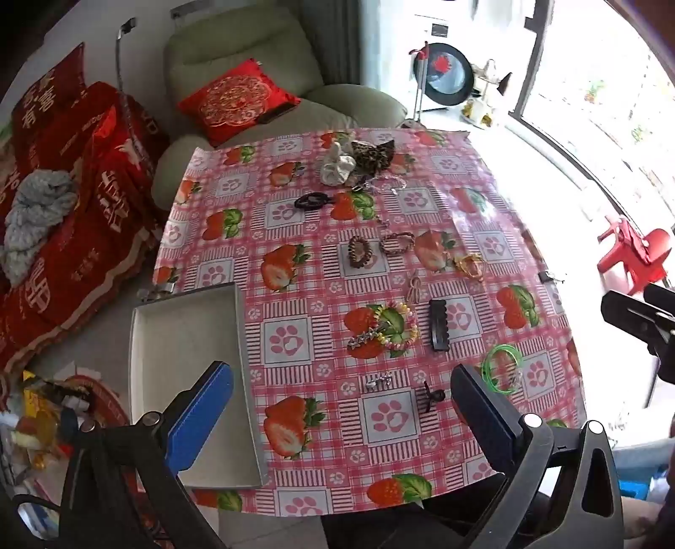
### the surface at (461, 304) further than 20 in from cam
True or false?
false

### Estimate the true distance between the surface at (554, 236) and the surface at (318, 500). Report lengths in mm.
1711 mm

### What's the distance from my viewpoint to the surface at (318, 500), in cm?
25.5 cm

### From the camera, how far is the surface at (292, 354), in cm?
34.9 cm

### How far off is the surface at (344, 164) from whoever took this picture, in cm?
47.4 cm

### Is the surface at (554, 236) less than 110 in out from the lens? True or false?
true

